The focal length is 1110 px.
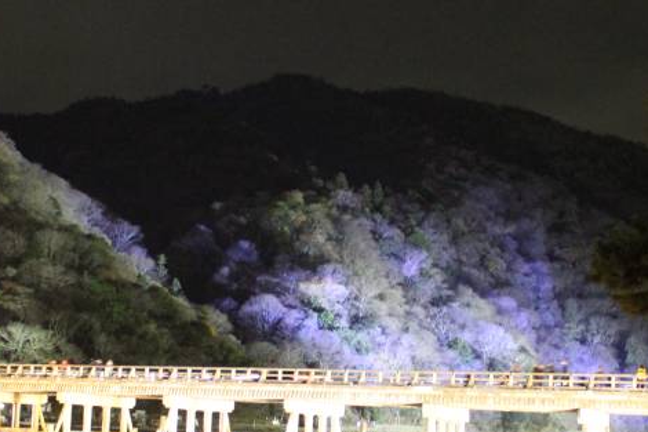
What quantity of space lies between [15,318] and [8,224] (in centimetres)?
965

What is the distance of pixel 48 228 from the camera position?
68754mm

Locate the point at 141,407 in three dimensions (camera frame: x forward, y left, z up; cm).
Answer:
(6243, 1019, -1074)

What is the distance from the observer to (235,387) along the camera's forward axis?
139ft

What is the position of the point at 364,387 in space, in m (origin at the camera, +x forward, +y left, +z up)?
(40.69, -1.52, -6.31)

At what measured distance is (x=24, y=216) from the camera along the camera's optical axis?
69.6 m

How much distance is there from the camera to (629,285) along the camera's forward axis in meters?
8.89

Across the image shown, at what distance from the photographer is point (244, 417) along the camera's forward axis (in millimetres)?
71674

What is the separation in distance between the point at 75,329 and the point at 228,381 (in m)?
20.5

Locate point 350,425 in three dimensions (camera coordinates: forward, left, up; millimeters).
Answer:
(71298, -1764, -13548)

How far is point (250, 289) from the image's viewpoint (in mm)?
79972

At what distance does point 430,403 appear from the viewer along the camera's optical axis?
40427 millimetres

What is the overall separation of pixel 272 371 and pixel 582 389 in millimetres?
13043

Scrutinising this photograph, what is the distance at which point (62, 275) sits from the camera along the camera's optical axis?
64051mm

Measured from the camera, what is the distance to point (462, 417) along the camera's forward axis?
142 ft

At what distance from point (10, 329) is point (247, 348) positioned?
1722 cm

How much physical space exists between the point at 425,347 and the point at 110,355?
85.5 ft

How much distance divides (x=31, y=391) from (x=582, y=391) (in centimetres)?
2226
